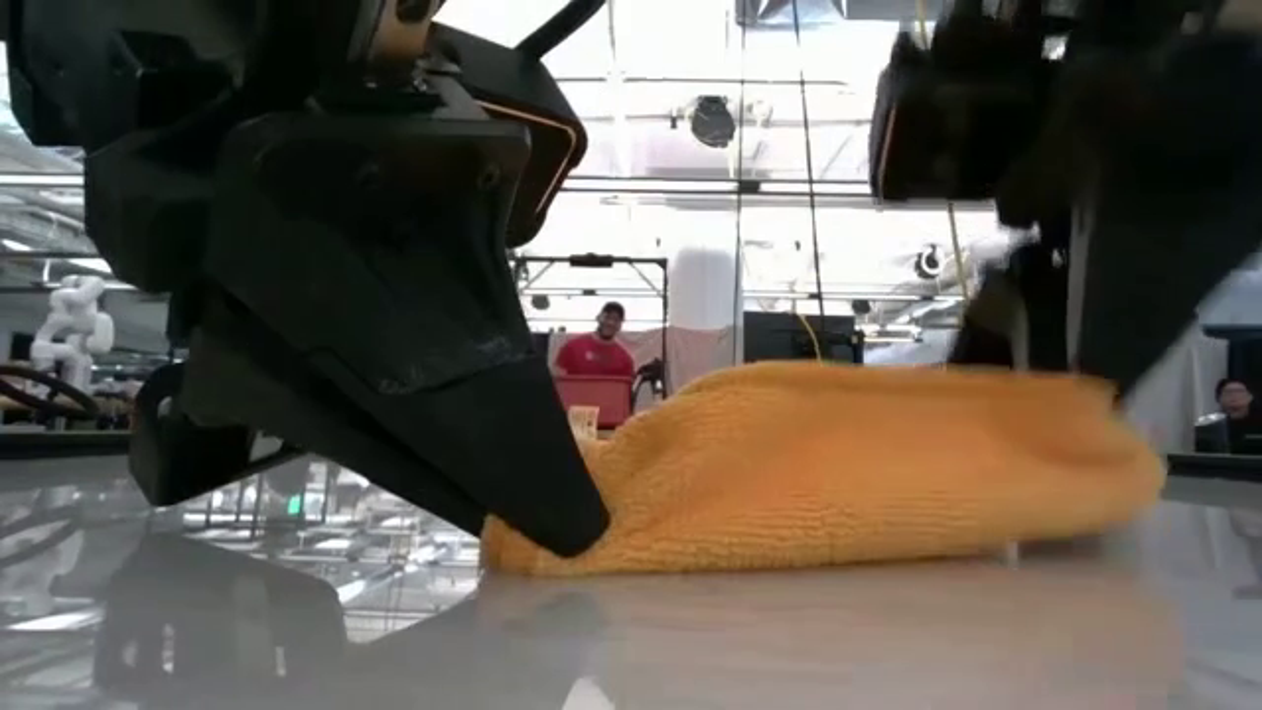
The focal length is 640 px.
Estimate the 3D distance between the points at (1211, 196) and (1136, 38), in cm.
8.2
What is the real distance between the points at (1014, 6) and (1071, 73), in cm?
4.6
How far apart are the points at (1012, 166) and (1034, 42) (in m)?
0.039
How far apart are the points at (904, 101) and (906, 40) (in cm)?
1.9
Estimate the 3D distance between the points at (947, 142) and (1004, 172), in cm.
2.4
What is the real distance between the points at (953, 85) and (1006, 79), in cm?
1.5
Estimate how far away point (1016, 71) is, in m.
0.200
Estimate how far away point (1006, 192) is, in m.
0.229
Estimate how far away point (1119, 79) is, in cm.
15.3
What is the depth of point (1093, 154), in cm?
15.8
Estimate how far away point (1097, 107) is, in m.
0.160
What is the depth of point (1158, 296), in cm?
14.3
